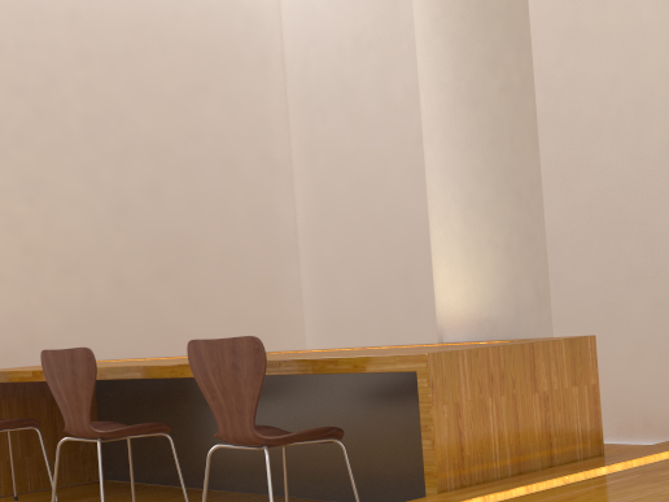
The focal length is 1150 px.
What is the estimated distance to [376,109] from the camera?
696 centimetres

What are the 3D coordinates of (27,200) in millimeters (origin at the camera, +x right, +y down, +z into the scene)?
(-1646, -267, 6367)

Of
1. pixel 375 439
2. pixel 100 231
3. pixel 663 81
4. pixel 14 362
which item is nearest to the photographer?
pixel 375 439

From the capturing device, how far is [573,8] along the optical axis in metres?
5.83

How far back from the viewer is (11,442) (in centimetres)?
536

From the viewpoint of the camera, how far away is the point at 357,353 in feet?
11.8

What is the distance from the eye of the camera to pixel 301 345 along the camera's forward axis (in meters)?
7.48

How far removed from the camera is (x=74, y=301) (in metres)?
6.48

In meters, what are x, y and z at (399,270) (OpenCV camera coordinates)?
(0.39, 0.12, 6.82)

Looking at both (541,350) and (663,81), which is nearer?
(541,350)

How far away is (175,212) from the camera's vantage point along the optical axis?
6968 millimetres

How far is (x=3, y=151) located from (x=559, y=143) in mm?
2944

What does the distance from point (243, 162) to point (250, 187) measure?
16cm

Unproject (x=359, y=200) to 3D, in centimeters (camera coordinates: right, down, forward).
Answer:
(16, -31, 709)

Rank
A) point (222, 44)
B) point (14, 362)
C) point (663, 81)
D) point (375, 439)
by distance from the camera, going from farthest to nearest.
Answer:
point (222, 44), point (14, 362), point (663, 81), point (375, 439)

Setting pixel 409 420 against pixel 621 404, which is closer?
pixel 409 420

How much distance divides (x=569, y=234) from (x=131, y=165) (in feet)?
8.50

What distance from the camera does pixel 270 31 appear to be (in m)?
7.57

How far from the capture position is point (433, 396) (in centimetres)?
310

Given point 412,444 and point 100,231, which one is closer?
point 412,444

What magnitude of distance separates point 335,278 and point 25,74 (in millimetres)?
2181

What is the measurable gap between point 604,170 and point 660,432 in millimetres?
1325

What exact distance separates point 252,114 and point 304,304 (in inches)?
49.3
